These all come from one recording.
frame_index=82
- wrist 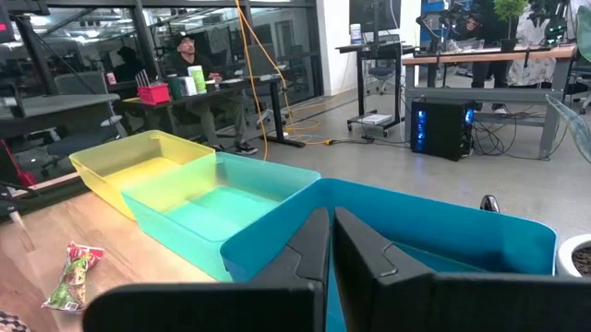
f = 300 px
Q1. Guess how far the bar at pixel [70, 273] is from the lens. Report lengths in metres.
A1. Approx. 0.38 meters.

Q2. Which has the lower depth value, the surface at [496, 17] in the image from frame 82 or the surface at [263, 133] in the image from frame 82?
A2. The surface at [496, 17] in the image from frame 82.

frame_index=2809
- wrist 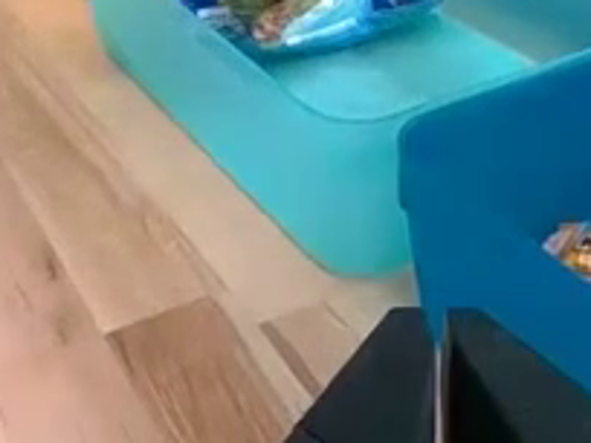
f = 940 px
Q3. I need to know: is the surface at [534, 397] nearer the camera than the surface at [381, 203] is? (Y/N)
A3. Y.

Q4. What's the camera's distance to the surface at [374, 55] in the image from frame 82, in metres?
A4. Approx. 3.30 meters.

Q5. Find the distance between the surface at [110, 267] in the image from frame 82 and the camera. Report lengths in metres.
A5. Approx. 0.38 meters.

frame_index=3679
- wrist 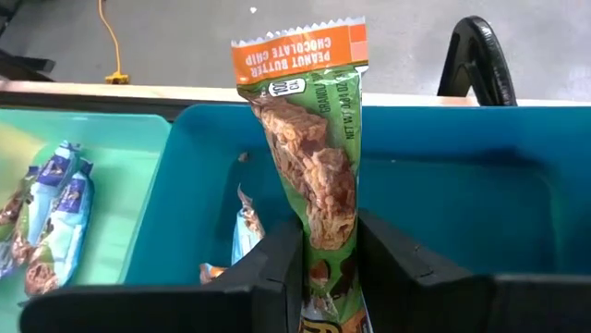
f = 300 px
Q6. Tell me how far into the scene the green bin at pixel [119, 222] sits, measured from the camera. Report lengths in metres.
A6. Approx. 0.28 meters.

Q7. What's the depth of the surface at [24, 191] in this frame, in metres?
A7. Approx. 0.31 meters.

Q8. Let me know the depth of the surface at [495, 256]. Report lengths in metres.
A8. Approx. 0.19 meters.

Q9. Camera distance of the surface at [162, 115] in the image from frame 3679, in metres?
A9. Approx. 0.29 meters.

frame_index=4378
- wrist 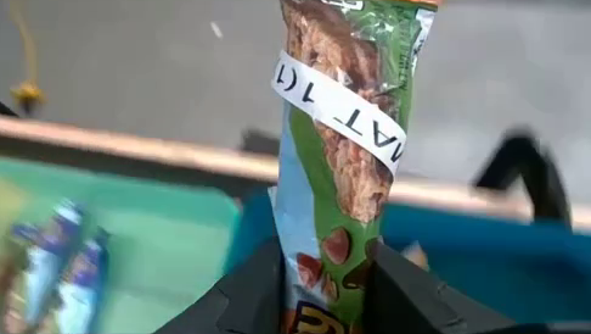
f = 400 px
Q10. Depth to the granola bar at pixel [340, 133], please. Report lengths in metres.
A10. Approx. 0.08 meters.

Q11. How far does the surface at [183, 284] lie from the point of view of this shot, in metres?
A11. Approx. 0.31 meters.

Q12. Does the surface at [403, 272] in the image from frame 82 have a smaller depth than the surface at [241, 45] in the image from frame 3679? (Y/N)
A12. Y.

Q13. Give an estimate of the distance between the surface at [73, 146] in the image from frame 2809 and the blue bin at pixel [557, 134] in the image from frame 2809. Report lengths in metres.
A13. Approx. 0.20 meters.

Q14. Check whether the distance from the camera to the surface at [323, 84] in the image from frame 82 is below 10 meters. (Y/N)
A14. Y.

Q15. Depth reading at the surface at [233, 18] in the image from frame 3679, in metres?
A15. Approx. 1.45 meters.

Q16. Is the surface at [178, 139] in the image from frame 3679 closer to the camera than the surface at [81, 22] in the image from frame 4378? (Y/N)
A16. Y.

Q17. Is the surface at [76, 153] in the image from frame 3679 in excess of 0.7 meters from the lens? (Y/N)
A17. N.

